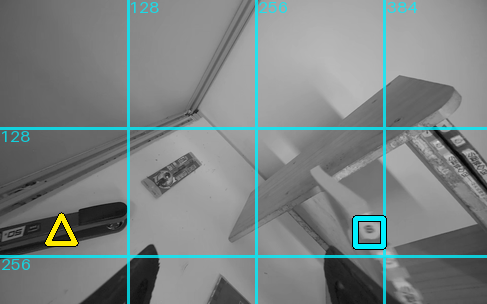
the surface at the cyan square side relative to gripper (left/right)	Right
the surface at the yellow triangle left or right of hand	Left
